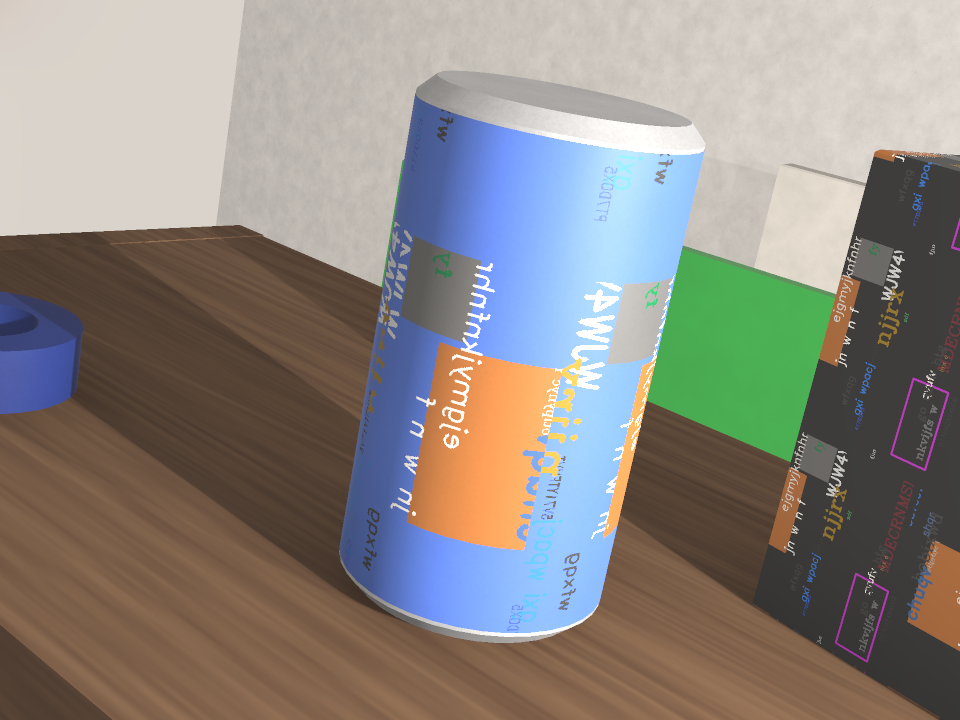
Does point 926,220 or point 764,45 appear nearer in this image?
point 926,220

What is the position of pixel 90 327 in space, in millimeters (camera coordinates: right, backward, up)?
(-135, -472, 11)

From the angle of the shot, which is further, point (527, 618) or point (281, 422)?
point (281, 422)

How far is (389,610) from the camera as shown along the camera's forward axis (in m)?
0.315

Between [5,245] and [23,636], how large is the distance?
302 millimetres

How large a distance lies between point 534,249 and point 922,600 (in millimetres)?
128

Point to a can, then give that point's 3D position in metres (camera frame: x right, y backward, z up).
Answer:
(514,351), at (0.007, -0.288, 0.002)

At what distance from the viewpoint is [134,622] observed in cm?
29.3

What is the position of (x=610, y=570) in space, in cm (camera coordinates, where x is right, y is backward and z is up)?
(3.5, -36.2, -5.6)

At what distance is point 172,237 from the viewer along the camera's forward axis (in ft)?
1.991

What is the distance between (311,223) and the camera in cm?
522.2

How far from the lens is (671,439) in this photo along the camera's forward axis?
0.472 meters

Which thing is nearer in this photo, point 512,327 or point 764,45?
point 512,327

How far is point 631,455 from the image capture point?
317mm

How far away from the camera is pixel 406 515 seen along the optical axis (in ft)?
1.001

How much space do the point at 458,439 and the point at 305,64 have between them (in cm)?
504.9

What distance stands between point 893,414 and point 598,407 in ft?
0.250

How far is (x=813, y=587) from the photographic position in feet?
1.122
